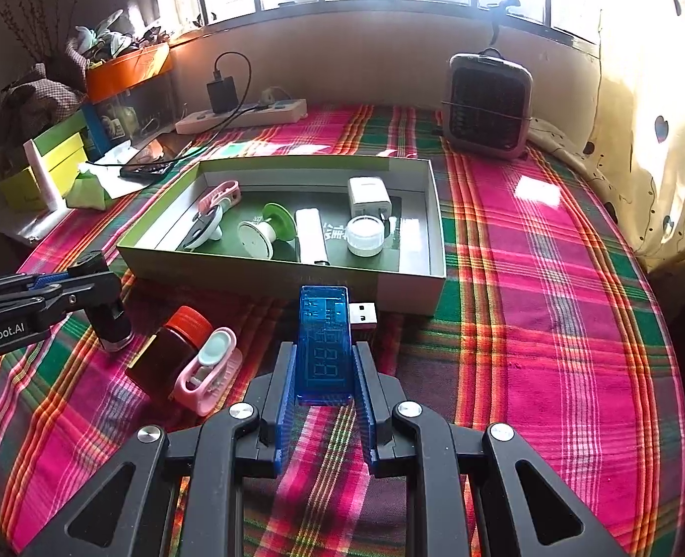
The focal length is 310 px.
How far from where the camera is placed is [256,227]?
0.651 ft

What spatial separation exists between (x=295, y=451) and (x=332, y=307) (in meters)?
0.08

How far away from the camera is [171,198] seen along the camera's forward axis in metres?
0.26

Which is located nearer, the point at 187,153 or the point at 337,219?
the point at 337,219

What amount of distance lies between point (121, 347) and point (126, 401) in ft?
0.14

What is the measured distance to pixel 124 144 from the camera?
355 millimetres

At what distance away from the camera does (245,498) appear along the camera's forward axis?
0.11 m

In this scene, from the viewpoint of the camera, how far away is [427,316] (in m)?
0.19

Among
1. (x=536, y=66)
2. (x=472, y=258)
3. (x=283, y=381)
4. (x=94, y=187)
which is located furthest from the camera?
(x=536, y=66)

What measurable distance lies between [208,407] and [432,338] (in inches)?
5.28

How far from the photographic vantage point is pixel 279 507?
0.370ft

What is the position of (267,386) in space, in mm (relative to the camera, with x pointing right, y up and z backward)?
(-23, -34, -88)

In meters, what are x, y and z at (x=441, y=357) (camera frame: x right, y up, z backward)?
(0.058, -0.045, -0.167)

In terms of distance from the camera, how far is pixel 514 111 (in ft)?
0.95

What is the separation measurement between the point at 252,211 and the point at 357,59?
41.2 cm

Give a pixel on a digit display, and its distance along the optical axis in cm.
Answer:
[326, 344], 11.9 cm

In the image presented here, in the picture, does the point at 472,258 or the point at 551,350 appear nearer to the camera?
the point at 551,350

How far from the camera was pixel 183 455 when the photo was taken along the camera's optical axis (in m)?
0.06
